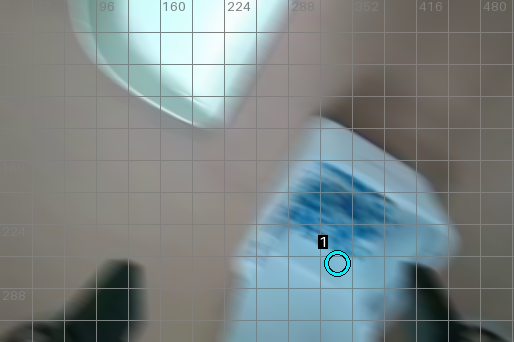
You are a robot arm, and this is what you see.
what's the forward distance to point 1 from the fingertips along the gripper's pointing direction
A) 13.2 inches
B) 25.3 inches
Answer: A)
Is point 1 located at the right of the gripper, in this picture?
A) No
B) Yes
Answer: B)
